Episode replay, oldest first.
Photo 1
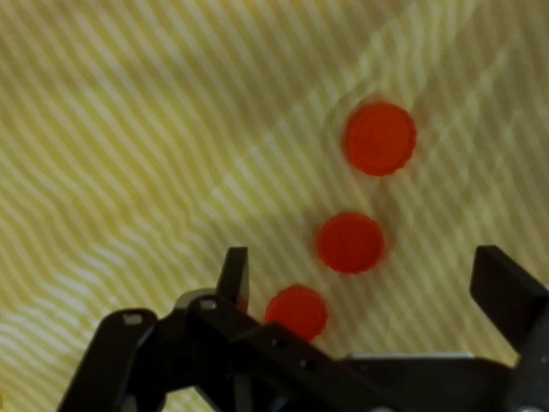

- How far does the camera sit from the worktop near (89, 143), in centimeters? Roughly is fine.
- The depth of the worktop near (89, 143) is 18 cm.
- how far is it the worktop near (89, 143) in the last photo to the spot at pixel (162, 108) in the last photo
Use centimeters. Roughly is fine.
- Between the worktop near (89, 143) in the last photo and the spot at pixel (162, 108) in the last photo, the distance is 4 cm.
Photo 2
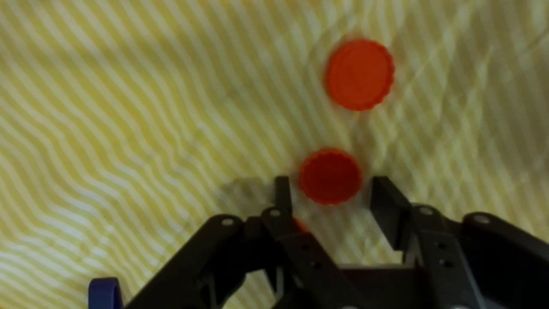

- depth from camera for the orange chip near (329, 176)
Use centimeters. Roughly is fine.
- Looking through the camera, the orange chip near (329, 176) is about 15 cm away.
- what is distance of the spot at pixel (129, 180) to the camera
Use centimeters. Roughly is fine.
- The spot at pixel (129, 180) is at a depth of 15 cm.
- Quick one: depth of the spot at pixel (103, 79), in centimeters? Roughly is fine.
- The distance from the camera to the spot at pixel (103, 79) is 14 cm.
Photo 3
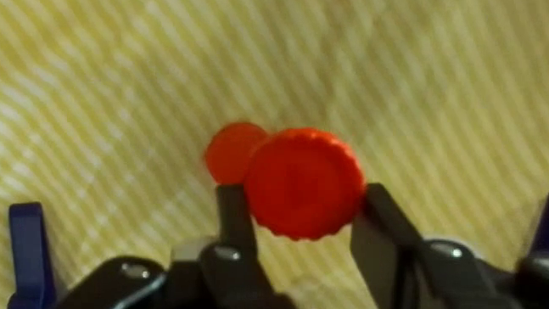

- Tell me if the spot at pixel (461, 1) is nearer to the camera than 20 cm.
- no
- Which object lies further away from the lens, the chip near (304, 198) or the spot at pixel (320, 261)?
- Comparing the spot at pixel (320, 261) and the chip near (304, 198), the more distant object is the spot at pixel (320, 261).
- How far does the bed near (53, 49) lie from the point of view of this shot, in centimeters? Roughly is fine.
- Seen from the camera, the bed near (53, 49) lies at a depth of 24 cm.
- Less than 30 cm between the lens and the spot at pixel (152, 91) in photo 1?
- yes
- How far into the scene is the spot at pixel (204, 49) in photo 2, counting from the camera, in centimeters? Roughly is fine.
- In camera coordinates, the spot at pixel (204, 49) in photo 2 has a depth of 14 cm.
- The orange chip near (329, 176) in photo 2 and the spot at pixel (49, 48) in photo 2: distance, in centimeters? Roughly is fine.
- The segment joining the orange chip near (329, 176) in photo 2 and the spot at pixel (49, 48) in photo 2 has a length of 14 cm.
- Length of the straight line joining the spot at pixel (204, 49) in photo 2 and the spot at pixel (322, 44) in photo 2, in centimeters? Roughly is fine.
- The spot at pixel (204, 49) in photo 2 and the spot at pixel (322, 44) in photo 2 sit about 5 cm from each other.
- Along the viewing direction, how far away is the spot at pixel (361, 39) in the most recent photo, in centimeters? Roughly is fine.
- The depth at the spot at pixel (361, 39) in the most recent photo is 26 cm.
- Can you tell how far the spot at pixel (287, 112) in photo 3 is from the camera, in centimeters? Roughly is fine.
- The spot at pixel (287, 112) in photo 3 is at a depth of 27 cm.
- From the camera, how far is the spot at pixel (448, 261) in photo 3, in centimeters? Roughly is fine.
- Relative to the camera, the spot at pixel (448, 261) in photo 3 sits at a depth of 13 cm.
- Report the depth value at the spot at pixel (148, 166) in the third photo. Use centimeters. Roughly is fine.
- Relative to the camera, the spot at pixel (148, 166) in the third photo sits at a depth of 27 cm.
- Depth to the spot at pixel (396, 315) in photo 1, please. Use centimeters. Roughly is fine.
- The distance from the camera to the spot at pixel (396, 315) in photo 1 is 20 cm.
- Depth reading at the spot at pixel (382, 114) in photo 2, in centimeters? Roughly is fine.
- The range from the camera to the spot at pixel (382, 114) in photo 2 is 14 cm.
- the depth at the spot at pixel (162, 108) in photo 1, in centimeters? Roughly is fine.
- The spot at pixel (162, 108) in photo 1 has a depth from the camera of 18 cm.
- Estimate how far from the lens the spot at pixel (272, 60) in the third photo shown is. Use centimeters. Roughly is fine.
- The spot at pixel (272, 60) in the third photo shown is at a depth of 26 cm.
